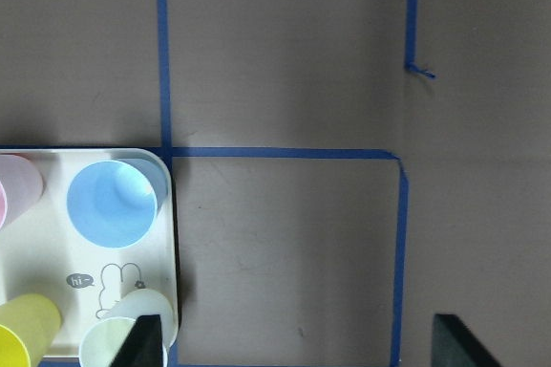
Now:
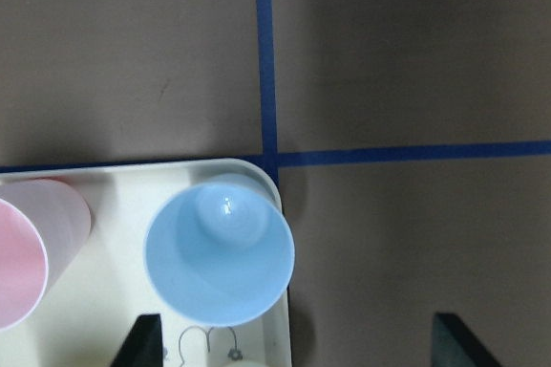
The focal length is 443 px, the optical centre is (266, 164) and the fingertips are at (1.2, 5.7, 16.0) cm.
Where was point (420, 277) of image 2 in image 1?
[273, 240]
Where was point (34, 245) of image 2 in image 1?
[3, 199]
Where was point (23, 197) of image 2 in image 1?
out of view
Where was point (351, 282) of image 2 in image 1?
[222, 241]
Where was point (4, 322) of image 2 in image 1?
out of view
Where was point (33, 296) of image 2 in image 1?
out of view
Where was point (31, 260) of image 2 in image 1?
out of view
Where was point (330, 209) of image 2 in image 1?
[207, 188]
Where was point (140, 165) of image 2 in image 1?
[77, 149]
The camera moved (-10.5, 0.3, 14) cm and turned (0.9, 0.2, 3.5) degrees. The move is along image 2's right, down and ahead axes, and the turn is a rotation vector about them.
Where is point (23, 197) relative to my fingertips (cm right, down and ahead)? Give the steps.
In image 1: out of view, so can't triangulate
Estimated depth ~ 23.9 cm
Right of the camera = (x - centre x) * depth / focal length = (23 - 266) * 23.9 / 443 = -13.1 cm
Down from the camera = (y - centre y) * depth / focal length = (197 - 164) * 23.9 / 443 = 1.8 cm
From the fingertips = (right, down, depth) - fingertips = (-13.1, 1.8, 23.9) - (1.2, 5.7, 16.0) = (-14.3, -3.9, 7.9) cm
Is that point where the fingertips would close? no
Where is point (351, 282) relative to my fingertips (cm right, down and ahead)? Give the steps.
In image 1: (222, 241)
Lens distortion: small
Corrected for the turn = (222, 241) rotated by (-0.9, -0.2, -3.5) degrees = (225, 251)
Parallax in x = 225 - 351 = -126 px
Pixels from centre = 225 - 266 = -41 px
Depth = (focal length * move right - pixels from centre * move ahead) / parallax = (443 * (-10.5) - (-41) * 14) / (-126) = (-4651.5 - (-574)) / (-126) = -4077.5 / (-126) = 32.4 cm
Right of the camera = (x - centre x) * depth / focal length = (351 - 266) * 32.4 / 443 = 6.2 cm
Down from the camera = (y - centre y) * depth / focal length = (282 - 164) * 32.4 / 443 = 8.6 cm
From the fingertips = (right, down, depth) - fingertips = (6.2, 8.6, 32.4) - (1.2, 5.7, 16.0) = (5.0, 2.9, 16.4) cm
Is that point where the fingertips would close? no
